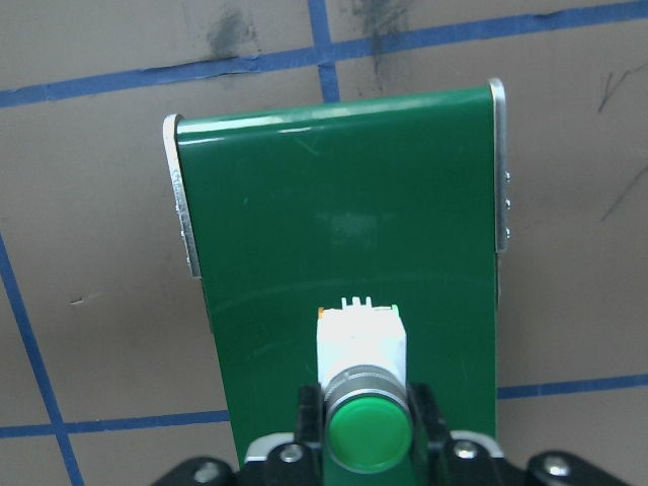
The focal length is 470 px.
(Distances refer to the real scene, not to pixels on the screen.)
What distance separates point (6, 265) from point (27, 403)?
111 mm

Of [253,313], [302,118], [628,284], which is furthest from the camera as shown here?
[628,284]

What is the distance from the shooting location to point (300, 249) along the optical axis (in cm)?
23.7

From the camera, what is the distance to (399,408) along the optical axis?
5.51 inches

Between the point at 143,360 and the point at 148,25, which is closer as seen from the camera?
the point at 148,25

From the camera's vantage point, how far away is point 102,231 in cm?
31.3

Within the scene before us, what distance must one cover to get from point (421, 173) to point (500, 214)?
0.043 m

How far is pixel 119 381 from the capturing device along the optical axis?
1.131 ft

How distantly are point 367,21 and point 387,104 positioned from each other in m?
0.081

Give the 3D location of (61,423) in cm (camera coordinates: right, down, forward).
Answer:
(-20.6, 14.1, 35.8)

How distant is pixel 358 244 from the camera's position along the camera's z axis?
236mm

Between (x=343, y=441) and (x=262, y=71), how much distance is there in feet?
0.718

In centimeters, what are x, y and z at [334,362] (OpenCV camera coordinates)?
(0.2, 4.3, 16.4)

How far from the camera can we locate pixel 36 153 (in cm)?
30.0

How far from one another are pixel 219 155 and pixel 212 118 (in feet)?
0.061

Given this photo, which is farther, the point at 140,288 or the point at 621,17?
the point at 140,288

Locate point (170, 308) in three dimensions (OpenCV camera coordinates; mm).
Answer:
(-111, 47, 327)

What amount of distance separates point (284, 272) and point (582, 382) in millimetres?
236

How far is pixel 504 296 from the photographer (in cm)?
31.4

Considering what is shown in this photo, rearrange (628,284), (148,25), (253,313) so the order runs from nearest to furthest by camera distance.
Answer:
1. (253,313)
2. (148,25)
3. (628,284)

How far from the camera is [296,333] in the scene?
0.820ft

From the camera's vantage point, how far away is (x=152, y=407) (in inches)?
13.77

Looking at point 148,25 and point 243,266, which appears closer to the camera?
point 243,266
